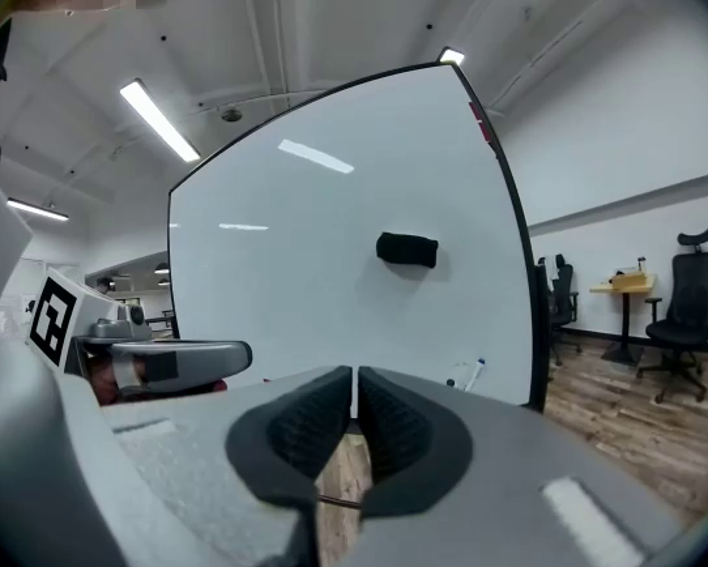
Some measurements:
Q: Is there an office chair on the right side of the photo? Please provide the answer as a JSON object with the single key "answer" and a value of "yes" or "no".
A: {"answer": "yes"}
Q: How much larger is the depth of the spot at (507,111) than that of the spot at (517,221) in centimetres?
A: About 148.1cm further away.
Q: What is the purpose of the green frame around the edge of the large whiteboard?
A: The frame around the edge of the whiteboard is black, not green.
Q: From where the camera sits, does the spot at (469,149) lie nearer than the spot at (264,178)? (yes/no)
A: yes
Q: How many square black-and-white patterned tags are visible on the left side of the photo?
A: One tag
